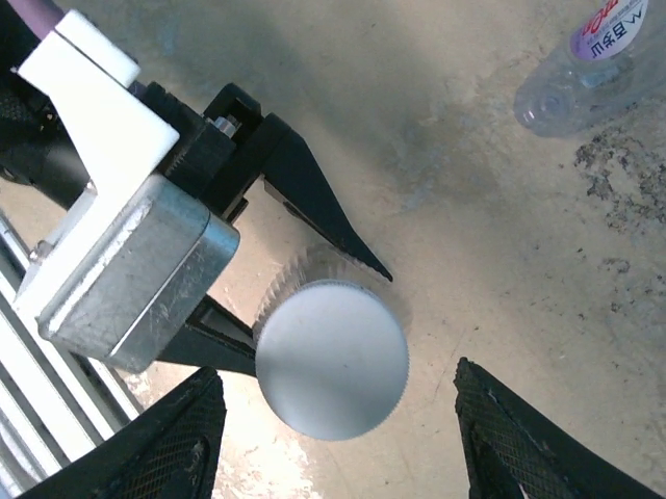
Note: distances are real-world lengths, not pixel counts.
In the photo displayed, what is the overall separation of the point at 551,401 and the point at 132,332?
314 millimetres

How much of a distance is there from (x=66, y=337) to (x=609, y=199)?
0.352 metres

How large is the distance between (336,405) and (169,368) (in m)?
0.253

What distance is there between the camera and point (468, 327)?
30.5 centimetres

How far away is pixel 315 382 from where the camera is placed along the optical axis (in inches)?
3.62

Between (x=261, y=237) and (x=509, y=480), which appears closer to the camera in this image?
(x=509, y=480)

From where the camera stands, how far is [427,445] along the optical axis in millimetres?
302

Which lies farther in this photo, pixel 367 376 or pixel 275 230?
pixel 275 230

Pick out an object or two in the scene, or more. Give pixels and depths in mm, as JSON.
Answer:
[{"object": "white ribbed bottle cap", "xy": [330, 361], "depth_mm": 93}, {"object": "pink-purple label", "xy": [587, 57], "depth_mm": 212}]

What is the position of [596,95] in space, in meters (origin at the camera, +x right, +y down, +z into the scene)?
(0.150, -0.087, 0.230)

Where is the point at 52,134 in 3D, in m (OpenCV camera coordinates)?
(-0.103, -0.041, 0.148)

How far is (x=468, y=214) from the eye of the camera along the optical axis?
0.308 m

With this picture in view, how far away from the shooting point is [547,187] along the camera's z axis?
0.308 meters

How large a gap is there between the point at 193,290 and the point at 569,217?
0.991 ft

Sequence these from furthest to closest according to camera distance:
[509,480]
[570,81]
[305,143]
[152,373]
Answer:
[152,373] → [570,81] → [305,143] → [509,480]

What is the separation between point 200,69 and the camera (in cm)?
31.1

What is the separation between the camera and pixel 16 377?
1.000 feet

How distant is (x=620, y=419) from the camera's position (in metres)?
0.303
